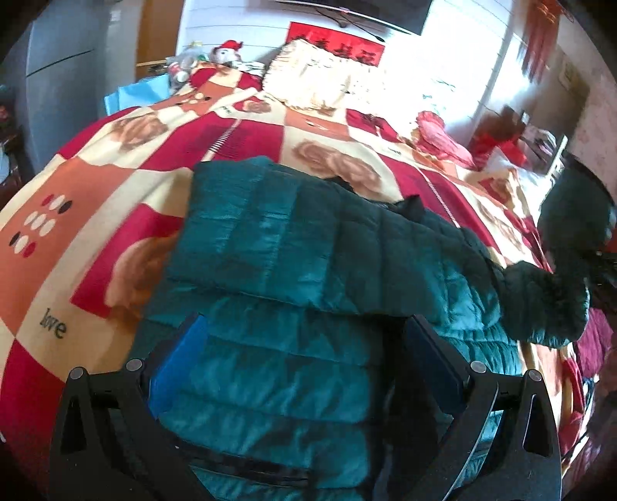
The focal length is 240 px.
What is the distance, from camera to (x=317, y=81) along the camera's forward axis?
0.823 m

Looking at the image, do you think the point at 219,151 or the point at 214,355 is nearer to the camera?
the point at 214,355

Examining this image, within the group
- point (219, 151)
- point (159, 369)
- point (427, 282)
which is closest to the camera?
point (159, 369)

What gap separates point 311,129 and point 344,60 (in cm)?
67.3

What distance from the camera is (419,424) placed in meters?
0.134

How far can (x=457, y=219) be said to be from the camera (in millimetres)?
451

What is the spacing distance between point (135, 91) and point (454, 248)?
1131 millimetres

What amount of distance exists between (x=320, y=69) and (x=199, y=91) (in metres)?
0.516

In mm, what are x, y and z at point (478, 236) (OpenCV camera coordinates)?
(377, -34, 415)

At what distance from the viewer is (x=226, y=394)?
0.136 meters

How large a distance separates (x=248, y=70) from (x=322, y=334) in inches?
42.23

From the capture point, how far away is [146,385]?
2.18 inches

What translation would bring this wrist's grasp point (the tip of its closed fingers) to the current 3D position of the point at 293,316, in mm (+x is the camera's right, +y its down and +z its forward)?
(-9, 18, 57)

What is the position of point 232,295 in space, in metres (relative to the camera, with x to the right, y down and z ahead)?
(-0.060, 0.035, 0.187)

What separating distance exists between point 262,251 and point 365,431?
6.67 inches

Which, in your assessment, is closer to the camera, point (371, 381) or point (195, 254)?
point (371, 381)

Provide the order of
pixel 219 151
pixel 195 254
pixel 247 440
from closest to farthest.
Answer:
pixel 247 440 → pixel 195 254 → pixel 219 151

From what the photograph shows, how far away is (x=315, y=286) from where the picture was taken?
19.9cm

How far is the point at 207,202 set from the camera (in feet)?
0.730

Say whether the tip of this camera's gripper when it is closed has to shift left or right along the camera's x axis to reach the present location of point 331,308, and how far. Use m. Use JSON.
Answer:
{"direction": "right", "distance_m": 0.023}

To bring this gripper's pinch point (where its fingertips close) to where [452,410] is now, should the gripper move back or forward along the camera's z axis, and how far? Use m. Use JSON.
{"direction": "back", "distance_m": 0.075}

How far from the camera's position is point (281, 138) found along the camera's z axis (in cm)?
50.3

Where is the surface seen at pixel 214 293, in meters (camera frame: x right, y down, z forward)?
(-0.075, 0.034, 0.183)

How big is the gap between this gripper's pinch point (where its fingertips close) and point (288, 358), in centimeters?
5.5

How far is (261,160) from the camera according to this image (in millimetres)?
312

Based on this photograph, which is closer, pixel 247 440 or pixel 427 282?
pixel 247 440

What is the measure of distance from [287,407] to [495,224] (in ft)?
2.172
